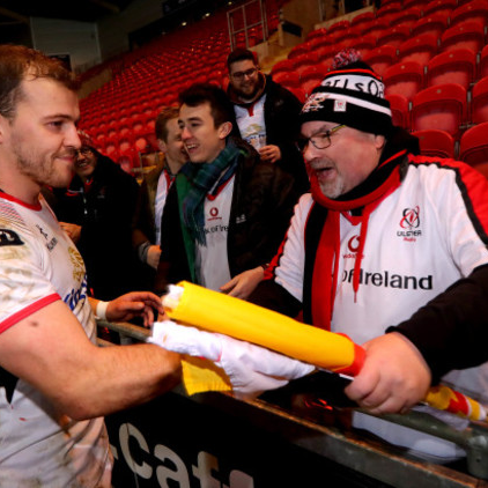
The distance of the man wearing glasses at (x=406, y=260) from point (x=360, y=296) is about 0.119 metres.
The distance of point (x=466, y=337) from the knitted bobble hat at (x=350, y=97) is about 0.572 metres.
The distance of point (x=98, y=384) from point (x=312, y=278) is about 0.566 metres.
